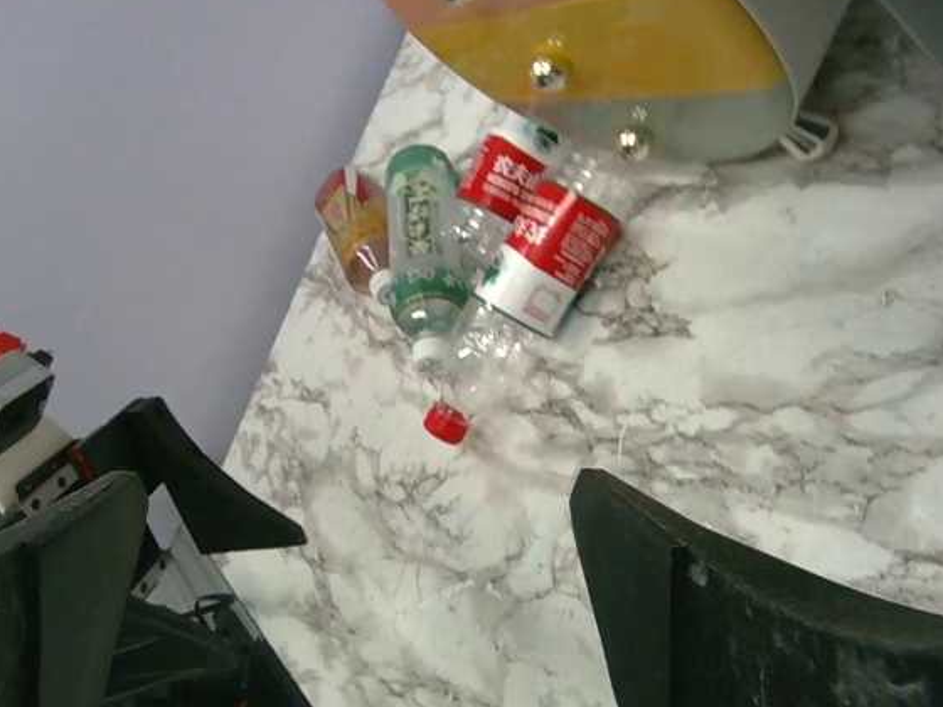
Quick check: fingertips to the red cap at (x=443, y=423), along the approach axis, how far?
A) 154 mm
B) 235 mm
B)
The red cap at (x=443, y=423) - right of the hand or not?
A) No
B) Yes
B)
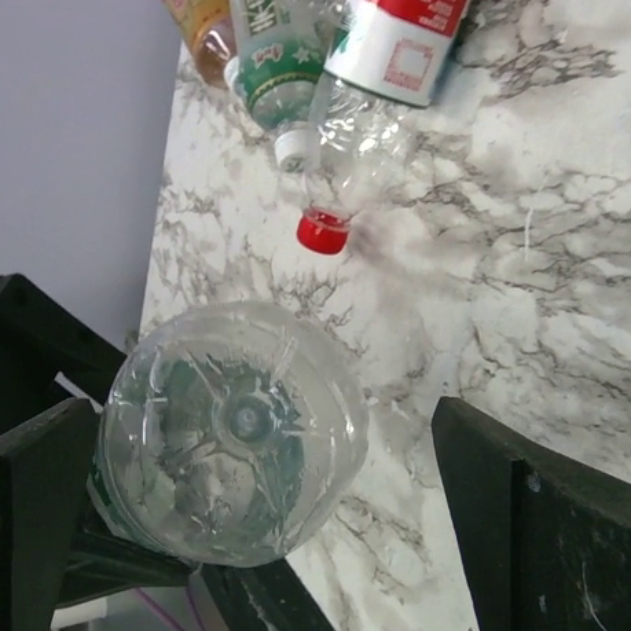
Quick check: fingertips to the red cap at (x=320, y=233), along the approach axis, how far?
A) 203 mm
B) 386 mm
A)
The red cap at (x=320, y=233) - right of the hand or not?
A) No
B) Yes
B)
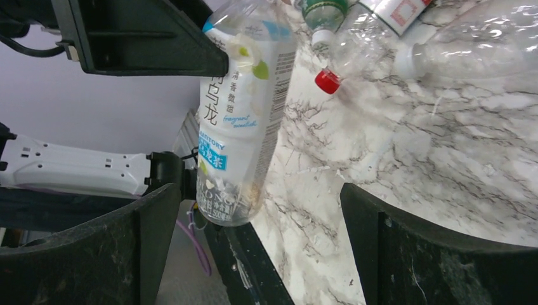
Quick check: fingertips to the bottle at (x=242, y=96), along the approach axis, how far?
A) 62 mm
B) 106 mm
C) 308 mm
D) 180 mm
A)
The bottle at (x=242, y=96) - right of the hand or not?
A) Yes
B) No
B)
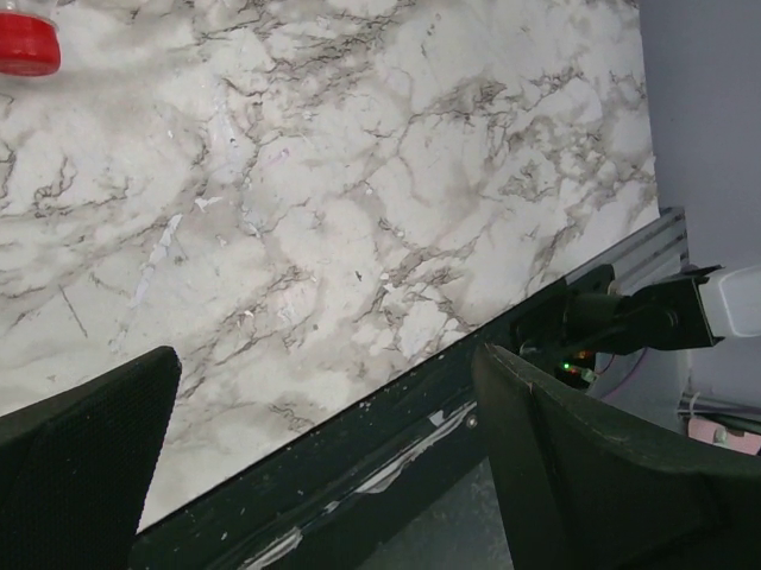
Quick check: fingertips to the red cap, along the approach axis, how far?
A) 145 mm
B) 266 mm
A)
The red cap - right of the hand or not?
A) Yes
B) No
B)
